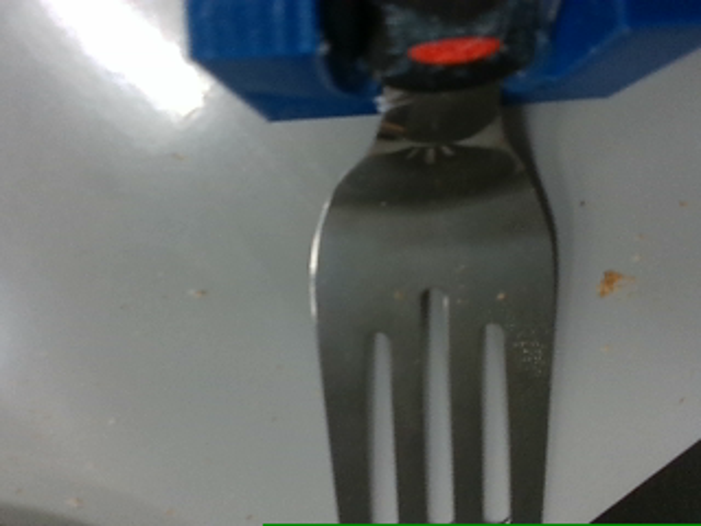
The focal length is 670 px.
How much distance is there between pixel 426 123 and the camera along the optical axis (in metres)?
0.087

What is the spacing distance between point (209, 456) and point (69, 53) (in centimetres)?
8.0

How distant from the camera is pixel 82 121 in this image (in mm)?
112

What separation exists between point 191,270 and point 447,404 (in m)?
0.055

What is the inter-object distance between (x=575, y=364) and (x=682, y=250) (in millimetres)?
28

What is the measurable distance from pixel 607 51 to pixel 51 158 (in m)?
0.090

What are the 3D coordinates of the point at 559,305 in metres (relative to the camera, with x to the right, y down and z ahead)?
(0.037, 0.008, 0.123)

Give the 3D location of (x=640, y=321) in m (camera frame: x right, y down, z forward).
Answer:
(0.051, 0.011, 0.124)

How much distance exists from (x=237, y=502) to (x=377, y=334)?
0.050 meters

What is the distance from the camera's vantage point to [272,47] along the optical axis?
0.202 feet

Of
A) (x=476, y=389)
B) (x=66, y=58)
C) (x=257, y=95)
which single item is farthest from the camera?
(x=476, y=389)

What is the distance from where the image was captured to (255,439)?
13.5cm

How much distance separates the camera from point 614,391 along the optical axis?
5.12 inches

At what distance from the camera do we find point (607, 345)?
12.6 cm

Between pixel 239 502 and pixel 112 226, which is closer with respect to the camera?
pixel 112 226

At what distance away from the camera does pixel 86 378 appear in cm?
13.0

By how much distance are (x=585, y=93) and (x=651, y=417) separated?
0.235ft

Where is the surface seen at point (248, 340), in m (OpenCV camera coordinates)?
(-0.021, 0.015, 0.127)

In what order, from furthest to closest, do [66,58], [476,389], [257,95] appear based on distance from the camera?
1. [476,389]
2. [66,58]
3. [257,95]

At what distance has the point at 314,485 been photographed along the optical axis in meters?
0.139

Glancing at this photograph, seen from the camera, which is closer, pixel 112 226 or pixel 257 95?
pixel 257 95

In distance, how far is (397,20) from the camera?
0.234 ft
